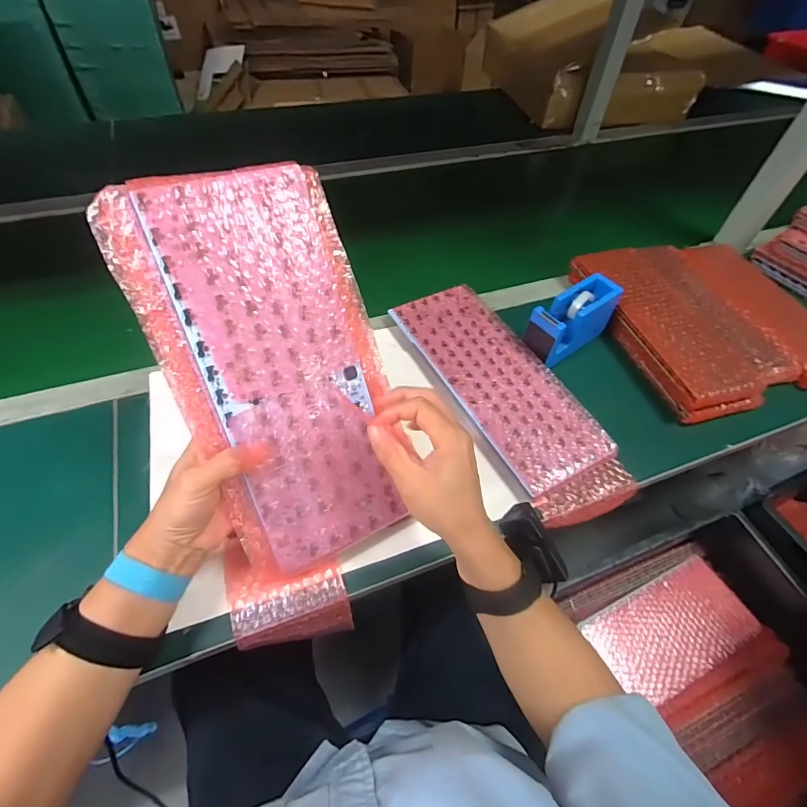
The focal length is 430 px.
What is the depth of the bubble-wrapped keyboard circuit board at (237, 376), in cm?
34.5
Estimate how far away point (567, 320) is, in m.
0.526
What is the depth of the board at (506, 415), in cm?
52.6
